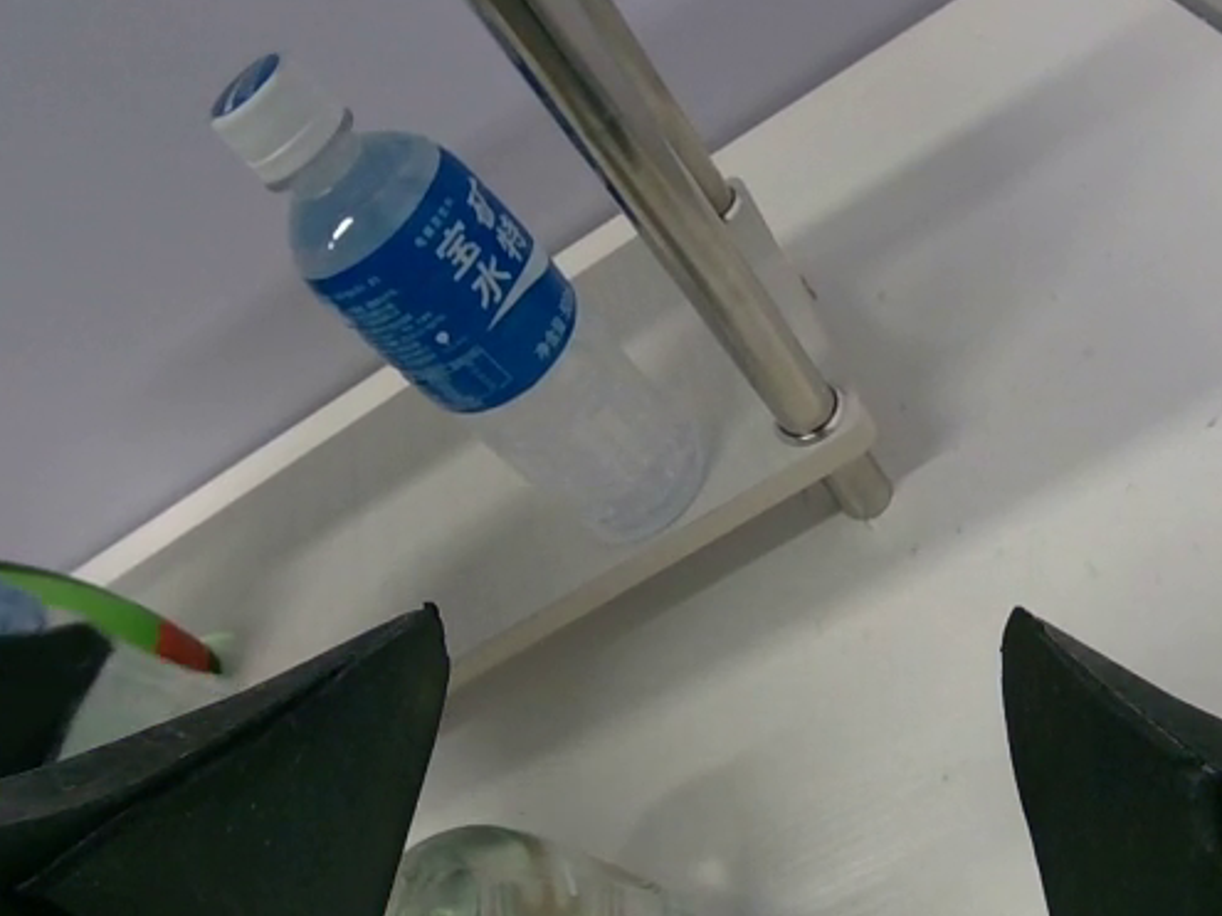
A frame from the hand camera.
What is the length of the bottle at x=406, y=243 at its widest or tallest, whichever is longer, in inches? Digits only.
8.2
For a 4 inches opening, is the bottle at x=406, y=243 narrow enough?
Yep
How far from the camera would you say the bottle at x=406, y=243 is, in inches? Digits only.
11.0
